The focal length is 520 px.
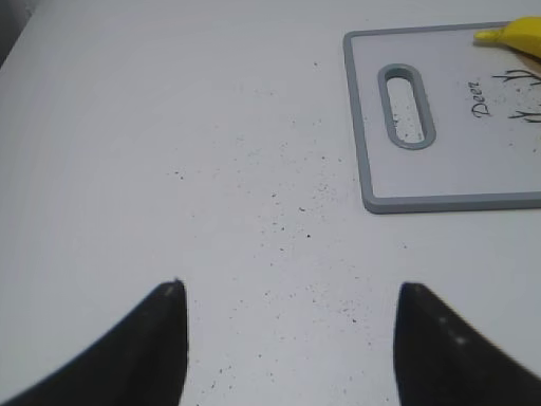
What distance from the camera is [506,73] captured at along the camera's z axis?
0.472m

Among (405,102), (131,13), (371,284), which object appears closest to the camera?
(371,284)

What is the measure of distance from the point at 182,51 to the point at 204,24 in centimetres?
4.9

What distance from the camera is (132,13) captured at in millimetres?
593

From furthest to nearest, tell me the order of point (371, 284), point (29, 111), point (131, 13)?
point (131, 13), point (29, 111), point (371, 284)

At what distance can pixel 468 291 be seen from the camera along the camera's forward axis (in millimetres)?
357

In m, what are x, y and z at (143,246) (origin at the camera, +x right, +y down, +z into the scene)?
(-0.097, 0.033, 0.400)

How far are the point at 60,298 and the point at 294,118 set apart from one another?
24.2 cm

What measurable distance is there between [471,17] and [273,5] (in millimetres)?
215

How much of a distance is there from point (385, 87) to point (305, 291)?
0.218 m

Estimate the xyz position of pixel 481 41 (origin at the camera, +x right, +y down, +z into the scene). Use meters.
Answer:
(0.207, -0.158, 0.502)

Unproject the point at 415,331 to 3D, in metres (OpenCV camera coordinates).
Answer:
(0.033, 0.029, 0.120)

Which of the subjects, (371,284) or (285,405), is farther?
(371,284)

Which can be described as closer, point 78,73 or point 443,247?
point 443,247

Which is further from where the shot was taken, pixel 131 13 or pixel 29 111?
pixel 131 13

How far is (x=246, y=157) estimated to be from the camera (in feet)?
1.466

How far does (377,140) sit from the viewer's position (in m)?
0.439

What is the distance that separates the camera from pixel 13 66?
55.0 cm

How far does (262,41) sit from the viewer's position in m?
0.542

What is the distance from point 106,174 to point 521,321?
338mm

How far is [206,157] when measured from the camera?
45.1cm

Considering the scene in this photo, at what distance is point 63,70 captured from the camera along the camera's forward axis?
53.9cm

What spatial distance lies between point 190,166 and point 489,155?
248 mm
